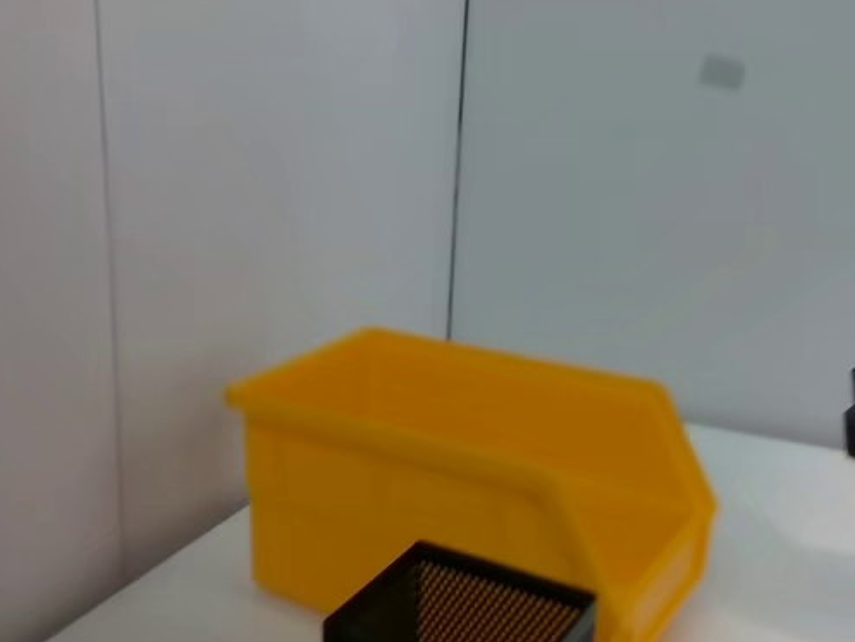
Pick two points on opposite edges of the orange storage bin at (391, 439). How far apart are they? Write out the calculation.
Physical size: about 23.7 cm
Opposite edges: (248, 460), (708, 548)
Size in the image = sqrt((708 - 248)^2 + (548 - 460)^2) = 468 px
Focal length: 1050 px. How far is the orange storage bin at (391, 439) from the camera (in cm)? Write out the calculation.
Distance = focal length * physical size / size in the image = 1050 * 23.7 / 468 = 53.2 cm
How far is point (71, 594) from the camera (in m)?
0.582
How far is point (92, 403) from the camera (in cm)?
56.8
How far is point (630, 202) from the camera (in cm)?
80.3
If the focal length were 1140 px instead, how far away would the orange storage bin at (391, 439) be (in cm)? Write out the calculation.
Distance = focal length * physical size / size in the image = 1140 * 23.7 / 468 = 57.7 cm
